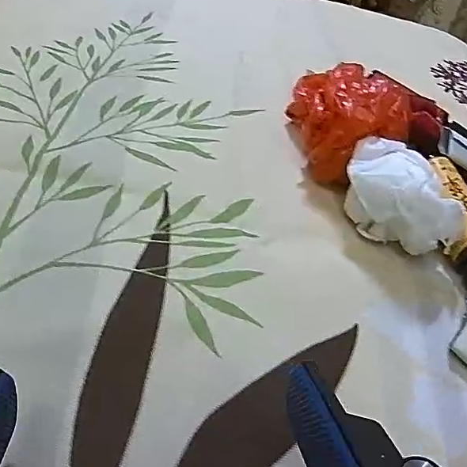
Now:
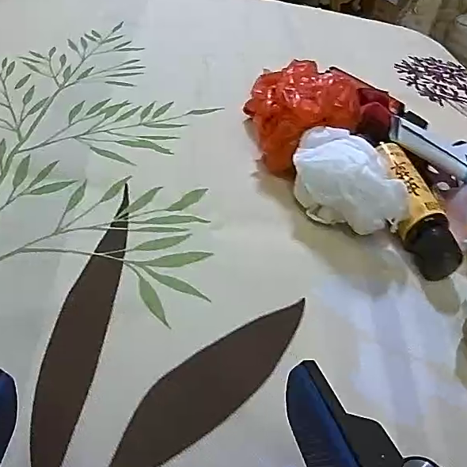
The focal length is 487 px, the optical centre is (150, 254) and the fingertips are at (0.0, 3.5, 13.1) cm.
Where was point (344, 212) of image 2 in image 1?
[398, 230]
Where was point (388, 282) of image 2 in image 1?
[439, 306]
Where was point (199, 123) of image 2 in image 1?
[239, 126]
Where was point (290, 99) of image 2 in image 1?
[342, 106]
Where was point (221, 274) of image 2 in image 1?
[271, 295]
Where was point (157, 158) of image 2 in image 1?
[198, 163]
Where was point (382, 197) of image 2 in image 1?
[440, 217]
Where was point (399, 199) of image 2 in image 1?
[456, 219]
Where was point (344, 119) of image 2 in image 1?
[398, 131]
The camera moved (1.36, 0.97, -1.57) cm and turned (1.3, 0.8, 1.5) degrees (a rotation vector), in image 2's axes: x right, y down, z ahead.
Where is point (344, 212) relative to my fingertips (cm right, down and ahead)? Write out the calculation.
Match in image 1: (398, 230)
Lens distortion: too large to triangulate
Depth by eye: about 18.9 cm
Right of the camera: about 8.0 cm
Down from the camera: about -1.7 cm
From the fingertips = (right, down, depth) - fingertips = (8.0, -1.7, 18.9) - (0.0, 3.5, 13.1) = (8.0, -5.2, 5.8) cm
Between the fingers? no
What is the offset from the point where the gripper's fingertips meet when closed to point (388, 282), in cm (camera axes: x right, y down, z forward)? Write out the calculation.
Match in image 1: (439, 306)
Lens distortion: too large to triangulate
Depth by eye: about 18.4 cm
Right of the camera: about 9.8 cm
Down from the camera: about 1.2 cm
From the fingertips = (right, down, depth) - fingertips = (9.8, 1.2, 18.4) - (0.0, 3.5, 13.1) = (9.8, -2.3, 5.3) cm
Between the fingers? no
